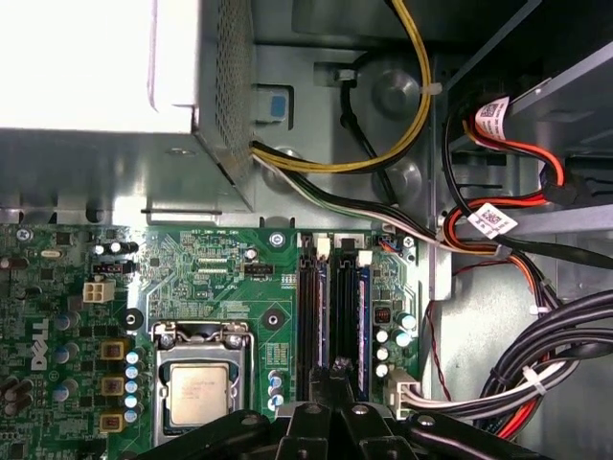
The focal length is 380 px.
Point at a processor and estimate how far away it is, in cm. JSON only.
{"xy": [195, 388], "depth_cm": 19.7}
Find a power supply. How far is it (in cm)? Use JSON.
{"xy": [95, 67], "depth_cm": 6.5}
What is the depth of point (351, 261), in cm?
19.7
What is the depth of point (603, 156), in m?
0.224
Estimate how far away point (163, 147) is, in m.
0.076
